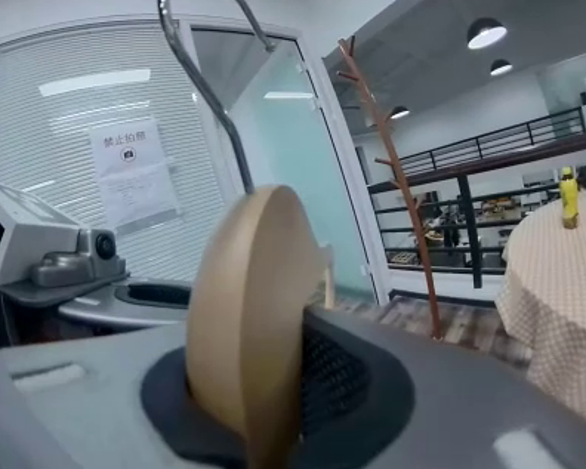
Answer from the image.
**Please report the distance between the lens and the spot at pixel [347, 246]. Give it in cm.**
around 194.3 cm

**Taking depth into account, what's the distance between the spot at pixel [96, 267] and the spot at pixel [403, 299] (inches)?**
around 84.2 in

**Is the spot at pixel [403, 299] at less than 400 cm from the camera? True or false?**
true

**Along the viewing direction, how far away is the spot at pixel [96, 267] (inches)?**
around 4.9 in

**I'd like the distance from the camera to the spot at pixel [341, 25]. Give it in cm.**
around 128.3 cm

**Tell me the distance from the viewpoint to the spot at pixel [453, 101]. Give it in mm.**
around 4896 mm

